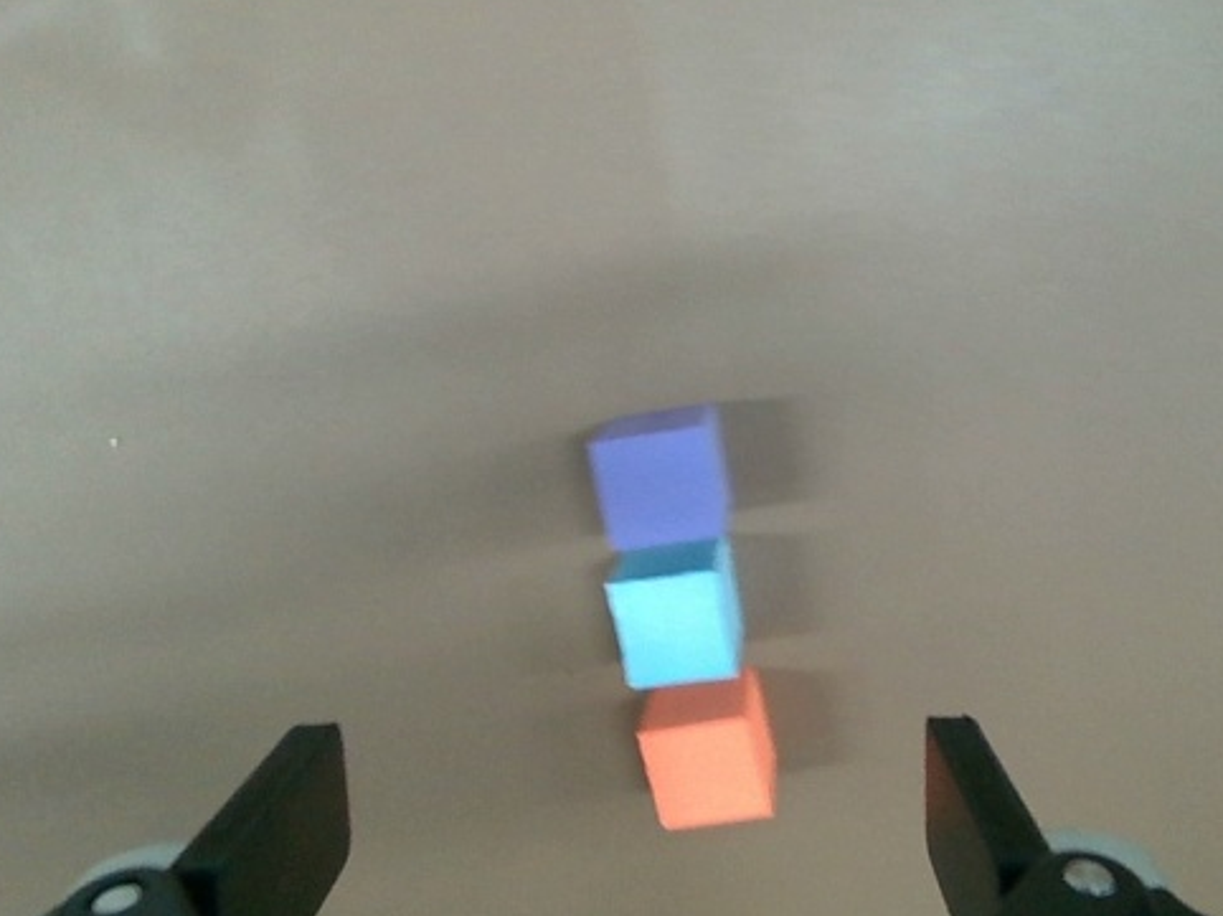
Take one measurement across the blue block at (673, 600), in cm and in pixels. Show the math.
Actual span ≈ 7.5 cm
Endpoints: (665, 546), (687, 682)
Apparent span = √((687 - 665)² + (682 - 546)²) = 138 px
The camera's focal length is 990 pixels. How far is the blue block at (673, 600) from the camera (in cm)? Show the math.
Depth = focal length · actual span / apparent span = 990 · 7.5 / 138 = 53.8 cm
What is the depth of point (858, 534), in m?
0.571
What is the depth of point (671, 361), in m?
0.563
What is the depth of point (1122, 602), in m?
0.562
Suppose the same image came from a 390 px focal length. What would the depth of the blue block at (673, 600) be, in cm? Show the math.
Depth = focal length · actual span / apparent span = 390 · 7.5 / 138 = 21.2 cm
